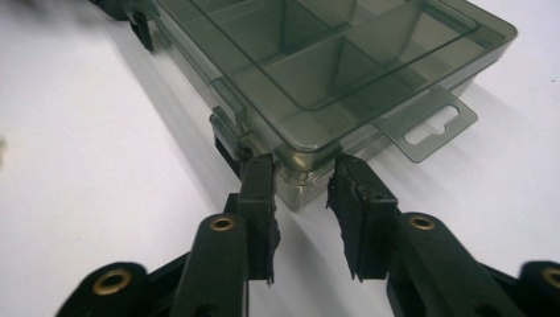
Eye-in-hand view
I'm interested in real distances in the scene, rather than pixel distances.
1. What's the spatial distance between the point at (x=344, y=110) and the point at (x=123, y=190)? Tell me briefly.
It's about 108 mm.
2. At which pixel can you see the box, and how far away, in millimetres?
(x=330, y=60), 127 mm
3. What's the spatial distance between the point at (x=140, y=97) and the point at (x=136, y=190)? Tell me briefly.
The distance is about 63 mm.
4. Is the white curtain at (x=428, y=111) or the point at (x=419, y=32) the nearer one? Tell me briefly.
The camera can't see the white curtain from here.
